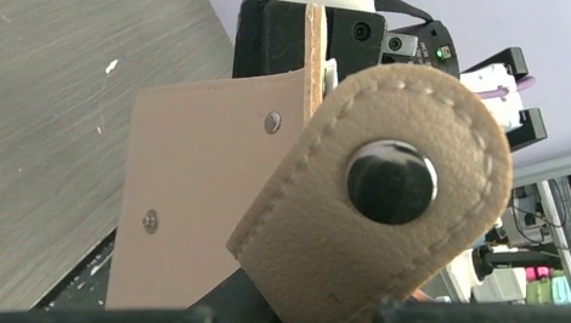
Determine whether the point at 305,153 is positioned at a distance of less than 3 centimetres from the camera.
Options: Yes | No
No

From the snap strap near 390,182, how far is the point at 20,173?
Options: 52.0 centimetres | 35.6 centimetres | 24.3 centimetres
52.0 centimetres

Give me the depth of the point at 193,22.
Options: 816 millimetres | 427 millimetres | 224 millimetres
816 millimetres

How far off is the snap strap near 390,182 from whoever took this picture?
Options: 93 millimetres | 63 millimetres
63 millimetres

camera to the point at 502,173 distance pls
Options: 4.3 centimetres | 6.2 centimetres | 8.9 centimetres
6.2 centimetres

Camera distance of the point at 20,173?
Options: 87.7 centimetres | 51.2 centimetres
51.2 centimetres

